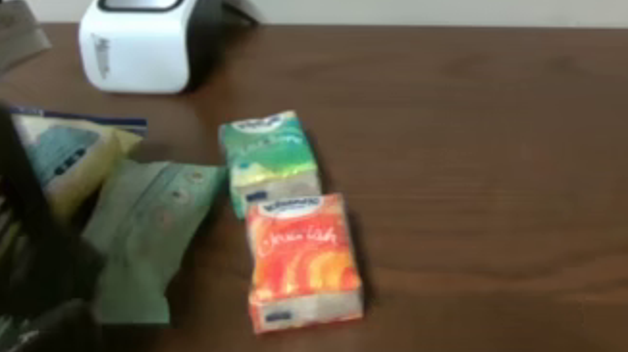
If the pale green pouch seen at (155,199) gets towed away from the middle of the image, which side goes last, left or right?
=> right
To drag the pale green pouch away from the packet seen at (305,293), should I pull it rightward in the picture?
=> no
